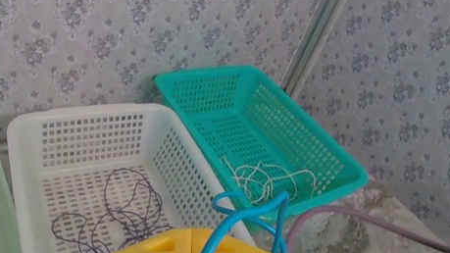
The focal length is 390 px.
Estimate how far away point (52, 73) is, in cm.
63.7
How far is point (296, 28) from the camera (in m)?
0.923
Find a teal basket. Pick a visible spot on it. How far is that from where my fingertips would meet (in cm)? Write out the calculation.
Where the fingertips would meet: at (190, 250), depth ≈ 9.3 cm
Teal basket: at (242, 120), depth ≈ 86.0 cm
Ahead = object depth − fingertip depth = 86.0 − 9.3 = 76.7 cm
Right of the fingertips ≈ 12.7 cm
Down from the fingertips ≈ -0.3 cm
Distance = √(ahead² + right² + down²) = √(76.7² + 12.7² + (-0.3)²) = 77.7 cm
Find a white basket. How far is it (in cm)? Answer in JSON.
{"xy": [66, 151], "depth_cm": 61.4}
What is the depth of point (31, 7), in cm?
55.0
